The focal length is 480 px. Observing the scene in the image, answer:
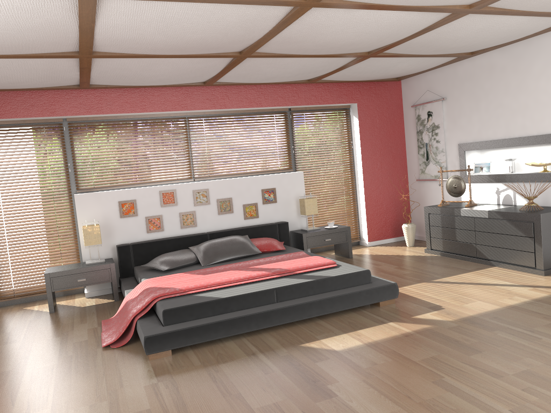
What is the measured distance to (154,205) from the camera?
5.77 metres

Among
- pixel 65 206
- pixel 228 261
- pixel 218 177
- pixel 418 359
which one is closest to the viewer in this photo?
pixel 418 359

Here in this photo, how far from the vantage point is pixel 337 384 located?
2786mm

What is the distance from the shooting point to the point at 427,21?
12.9ft

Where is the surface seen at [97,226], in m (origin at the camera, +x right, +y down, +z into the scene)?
(-1.97, 0.22, 5.26)

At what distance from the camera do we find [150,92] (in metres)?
5.80

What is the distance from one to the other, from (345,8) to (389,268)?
3.14 metres

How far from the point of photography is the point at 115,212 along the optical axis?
5608 mm

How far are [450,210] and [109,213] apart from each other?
404cm

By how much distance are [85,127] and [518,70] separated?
5.04 m

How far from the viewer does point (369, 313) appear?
13.2ft

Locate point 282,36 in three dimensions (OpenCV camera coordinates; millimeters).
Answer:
(60, -1402, 3942)

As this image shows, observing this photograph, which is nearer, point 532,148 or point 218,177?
point 532,148

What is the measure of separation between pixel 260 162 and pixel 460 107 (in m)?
2.71

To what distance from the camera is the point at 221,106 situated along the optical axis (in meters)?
6.14

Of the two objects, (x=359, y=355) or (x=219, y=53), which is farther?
(x=219, y=53)

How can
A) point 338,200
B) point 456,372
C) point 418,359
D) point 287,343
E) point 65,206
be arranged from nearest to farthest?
point 456,372, point 418,359, point 287,343, point 65,206, point 338,200

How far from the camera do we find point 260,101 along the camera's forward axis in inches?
250

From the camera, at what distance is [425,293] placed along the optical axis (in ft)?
14.6

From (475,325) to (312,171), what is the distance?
3736mm

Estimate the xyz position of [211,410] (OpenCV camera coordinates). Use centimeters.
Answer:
(-35, 112, 263)

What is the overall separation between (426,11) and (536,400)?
2751 mm
